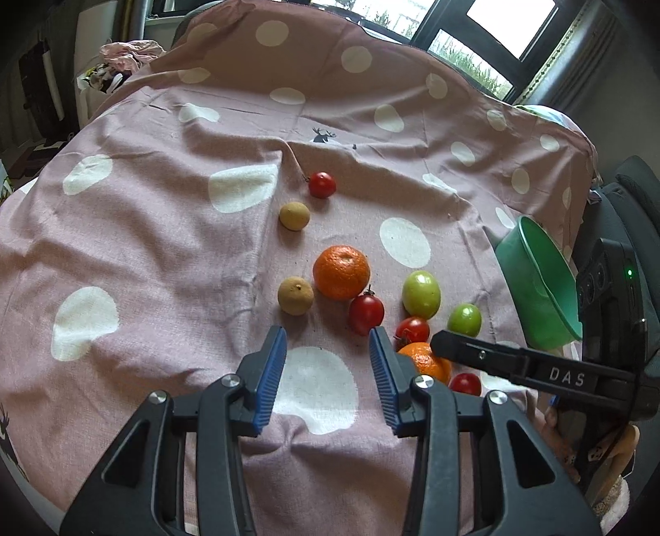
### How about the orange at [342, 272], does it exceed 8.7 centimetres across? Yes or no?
no

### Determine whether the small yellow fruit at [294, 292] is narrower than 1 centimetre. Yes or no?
no

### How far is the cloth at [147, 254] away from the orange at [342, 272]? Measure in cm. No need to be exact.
16 centimetres

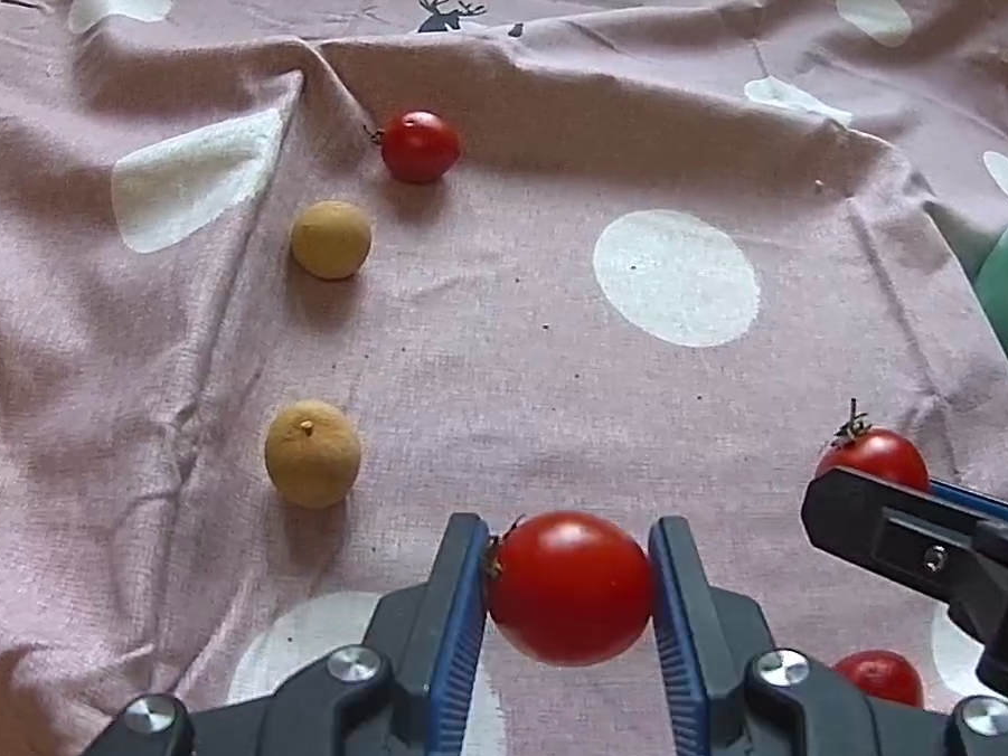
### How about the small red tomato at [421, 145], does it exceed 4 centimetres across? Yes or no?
no

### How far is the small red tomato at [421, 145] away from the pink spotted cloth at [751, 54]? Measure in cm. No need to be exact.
26 centimetres

